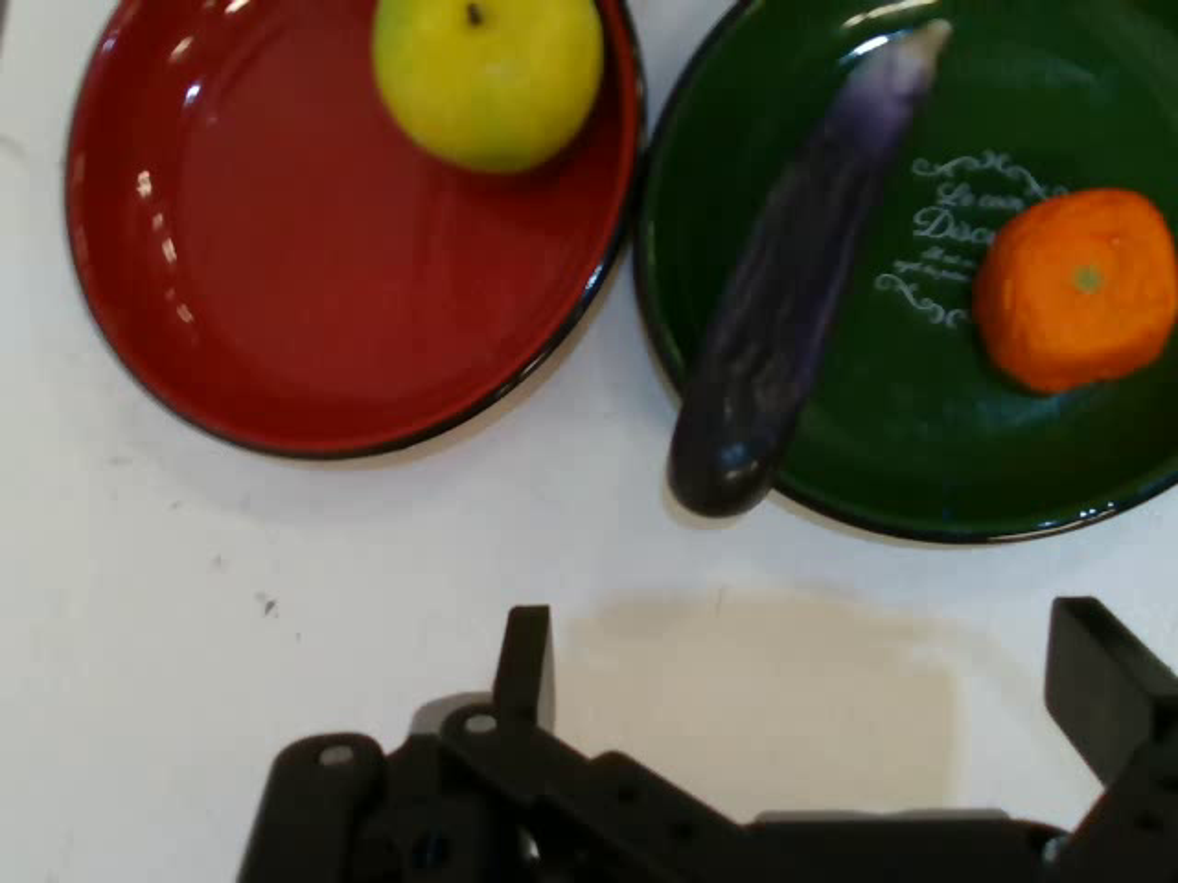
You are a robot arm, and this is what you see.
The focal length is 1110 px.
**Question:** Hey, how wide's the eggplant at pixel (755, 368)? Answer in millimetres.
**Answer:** 35 mm

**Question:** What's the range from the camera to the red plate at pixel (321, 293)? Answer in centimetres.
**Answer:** 47 cm

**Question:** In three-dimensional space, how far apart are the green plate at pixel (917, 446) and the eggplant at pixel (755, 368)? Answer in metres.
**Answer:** 0.08 m

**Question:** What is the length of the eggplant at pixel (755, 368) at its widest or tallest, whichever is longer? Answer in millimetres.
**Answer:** 184 mm

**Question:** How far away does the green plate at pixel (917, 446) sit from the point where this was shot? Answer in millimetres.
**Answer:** 406 mm

